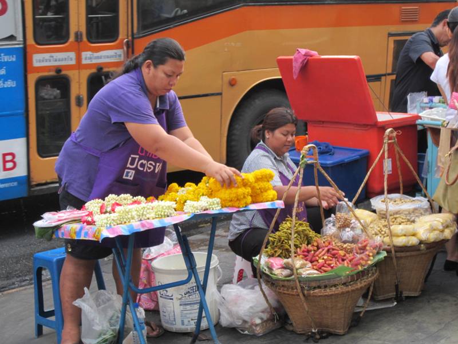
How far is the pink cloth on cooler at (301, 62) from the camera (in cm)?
1048.0
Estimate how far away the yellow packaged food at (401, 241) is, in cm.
744.9
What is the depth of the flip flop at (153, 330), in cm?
725.5
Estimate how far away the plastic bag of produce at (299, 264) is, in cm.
682.4
